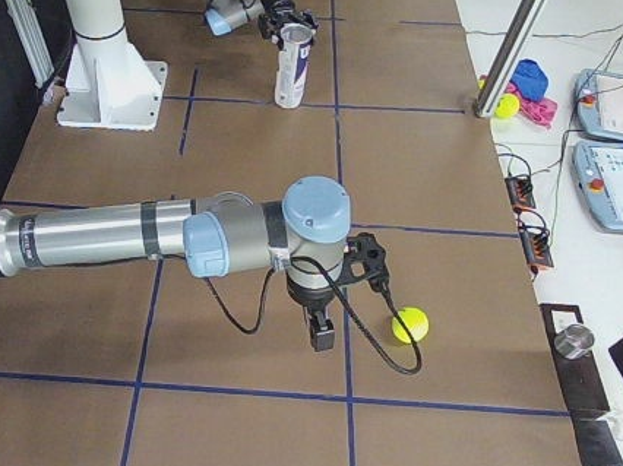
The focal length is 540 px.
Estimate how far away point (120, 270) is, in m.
1.162
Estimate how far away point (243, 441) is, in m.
0.961
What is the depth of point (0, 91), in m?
1.420
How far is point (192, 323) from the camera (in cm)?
109.1
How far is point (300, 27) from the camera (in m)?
1.337
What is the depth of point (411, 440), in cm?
96.2
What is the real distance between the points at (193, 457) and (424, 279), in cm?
59.8
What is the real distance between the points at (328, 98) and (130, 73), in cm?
53.3
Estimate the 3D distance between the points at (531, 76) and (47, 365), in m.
1.604
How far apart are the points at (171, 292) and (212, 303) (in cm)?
9.0
